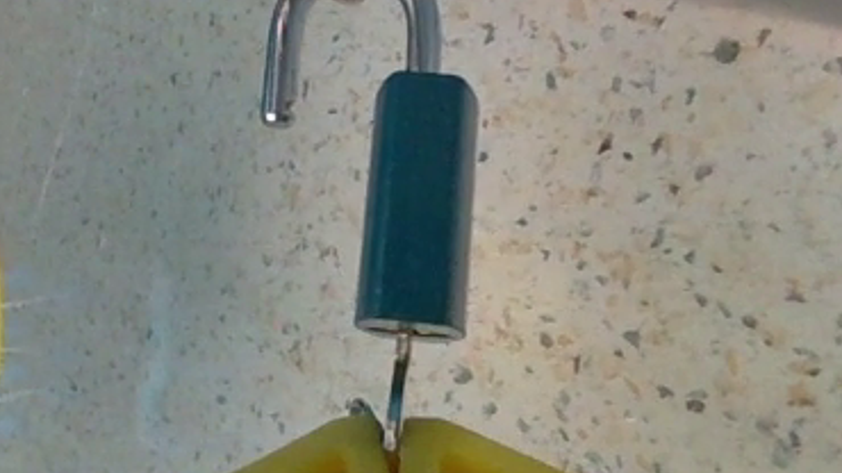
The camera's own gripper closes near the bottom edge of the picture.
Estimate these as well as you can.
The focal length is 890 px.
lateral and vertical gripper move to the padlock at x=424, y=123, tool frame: right by 2 millimetres, up by 35 millimetres
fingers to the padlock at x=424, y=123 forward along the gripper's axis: 9 millimetres
